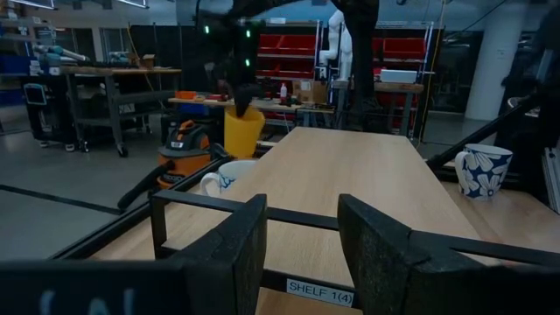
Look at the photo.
In this image, the depth of pixel (6, 150) is roughly 12 feet.
Out of pixel (479, 159) and pixel (49, 26), closest to the camera is pixel (479, 159).
For pixel (461, 186) versus pixel (198, 86), closer to the camera is pixel (461, 186).
Pixel (198, 86) lies at a distance from pixel (304, 15) of about 7 feet.
Of pixel (379, 277) and pixel (304, 15), the lower depth value goes to pixel (379, 277).
The Euclidean distance from pixel (379, 277) to pixel (479, 159) measures 2 feet.
A string stretched from pixel (49, 26) to pixel (6, 150) would measure 6 feet.
